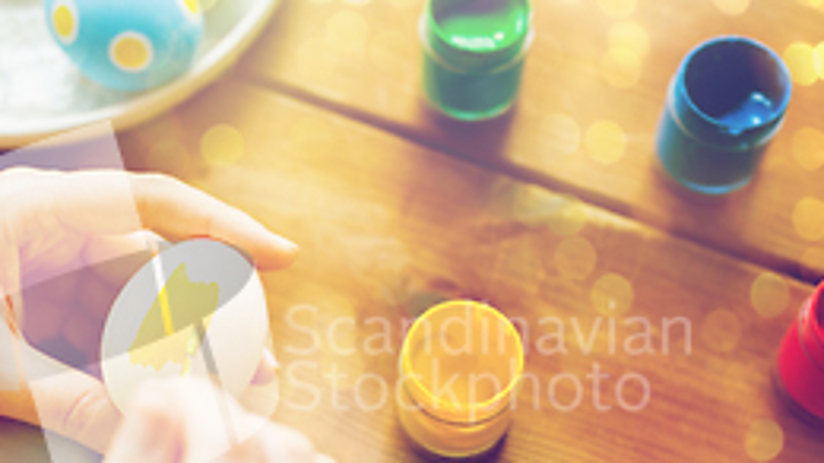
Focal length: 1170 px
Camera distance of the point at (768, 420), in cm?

36.4 cm

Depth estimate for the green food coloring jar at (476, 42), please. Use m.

0.371 m

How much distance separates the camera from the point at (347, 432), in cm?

36.4 cm

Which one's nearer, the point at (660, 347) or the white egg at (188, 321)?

The white egg at (188, 321)

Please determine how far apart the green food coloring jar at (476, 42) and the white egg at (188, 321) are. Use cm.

13.9 cm

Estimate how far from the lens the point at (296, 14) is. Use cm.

40.6 cm

